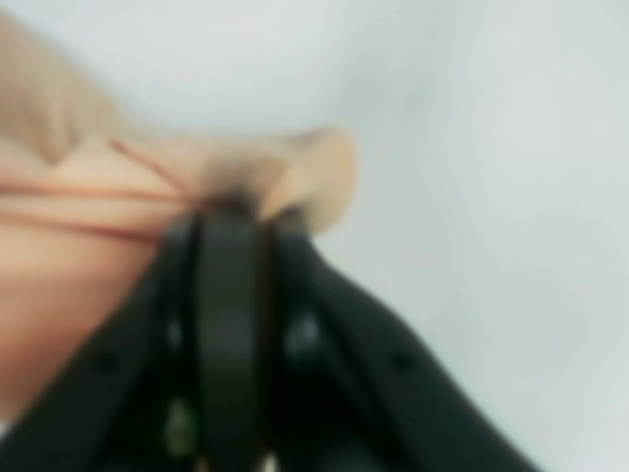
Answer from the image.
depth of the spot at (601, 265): 0.28 meters.
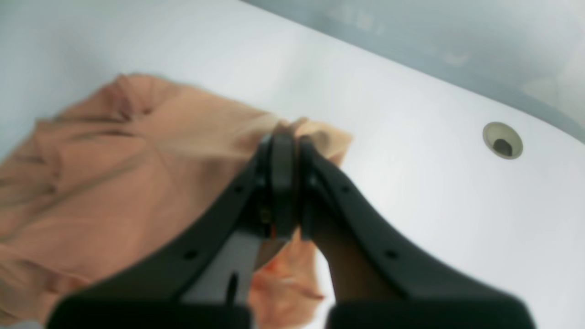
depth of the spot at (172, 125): 0.30 meters.
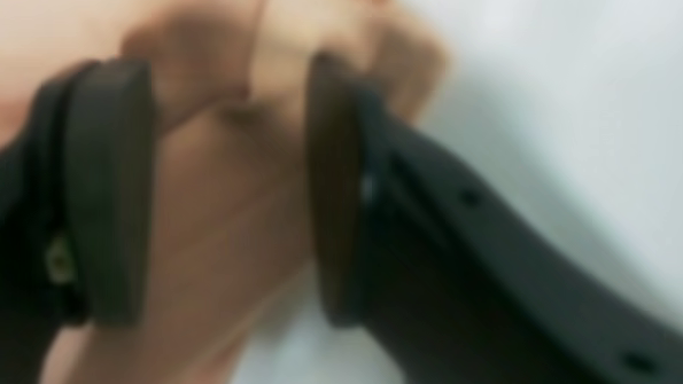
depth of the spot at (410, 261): 0.08 meters.
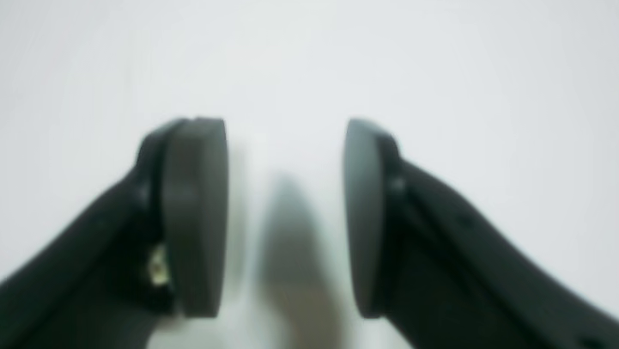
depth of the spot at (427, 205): 0.08 meters.
